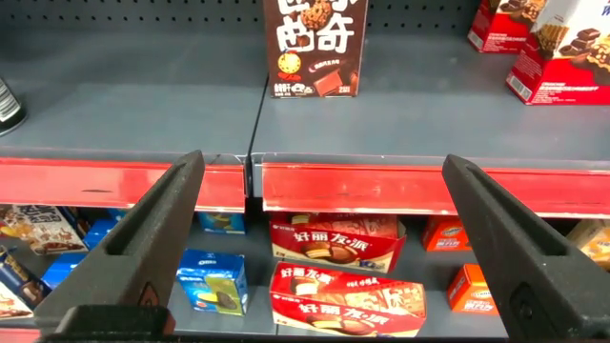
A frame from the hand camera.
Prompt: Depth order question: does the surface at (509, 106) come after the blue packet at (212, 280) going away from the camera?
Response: nope

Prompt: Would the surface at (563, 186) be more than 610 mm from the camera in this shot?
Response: nope

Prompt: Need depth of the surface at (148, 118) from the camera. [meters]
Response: Maybe 0.309 m.

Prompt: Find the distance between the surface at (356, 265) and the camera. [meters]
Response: Its depth is about 0.622 m.

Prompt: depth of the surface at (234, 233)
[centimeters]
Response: Close to 68.0 cm.

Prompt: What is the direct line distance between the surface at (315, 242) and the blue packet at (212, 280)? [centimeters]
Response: Roughly 20.0 cm in a straight line.

